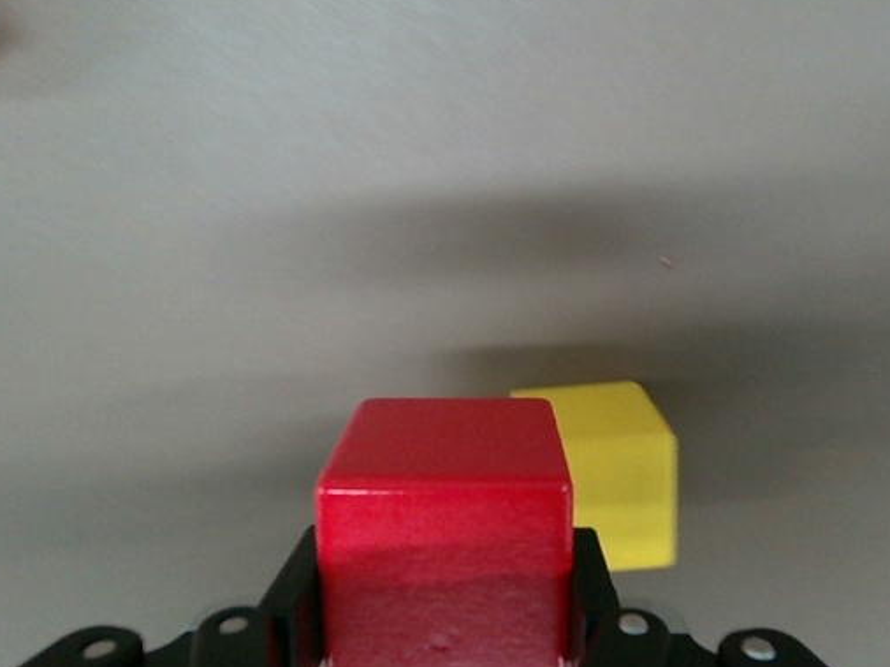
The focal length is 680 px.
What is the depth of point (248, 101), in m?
0.230
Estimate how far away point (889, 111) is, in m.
0.240
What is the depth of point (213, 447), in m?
0.261
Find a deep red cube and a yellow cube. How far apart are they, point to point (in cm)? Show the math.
Deep red cube: pixel (444, 551), depth ~ 13.4 cm
Yellow cube: pixel (620, 476), depth ~ 21.3 cm
Gap across the image ~ 5.0 cm
Depth gap = 21.3 - 13.4 = 7.9 cm
Total distance = sqrt(gap across the image**2 + depth gap**2) = sqrt(5.0**2 + 7.9**2) = 9.3 cm
